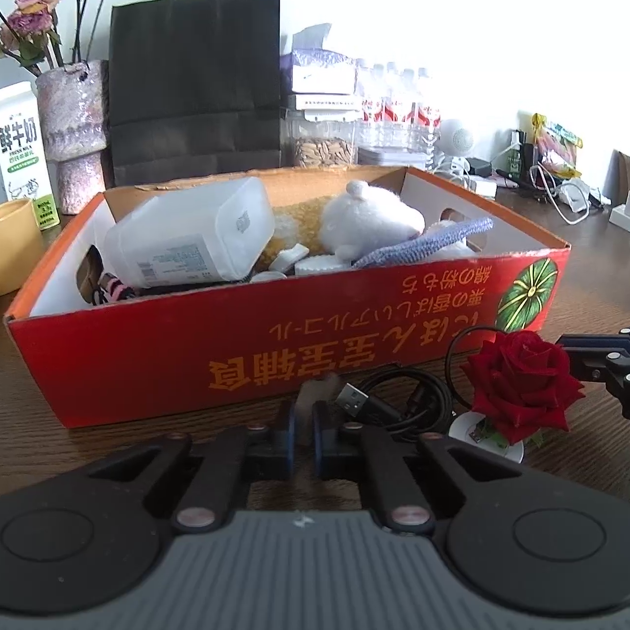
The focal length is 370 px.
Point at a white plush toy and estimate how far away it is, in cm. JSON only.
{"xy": [365, 219], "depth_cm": 20.9}
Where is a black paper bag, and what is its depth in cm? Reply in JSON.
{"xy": [193, 67], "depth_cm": 40.9}
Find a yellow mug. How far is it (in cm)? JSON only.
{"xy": [3, 246], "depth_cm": 25.7}
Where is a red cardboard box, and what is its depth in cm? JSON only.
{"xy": [166, 354], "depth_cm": 14.9}
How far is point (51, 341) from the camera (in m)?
0.127
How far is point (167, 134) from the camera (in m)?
0.455
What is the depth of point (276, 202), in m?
0.354
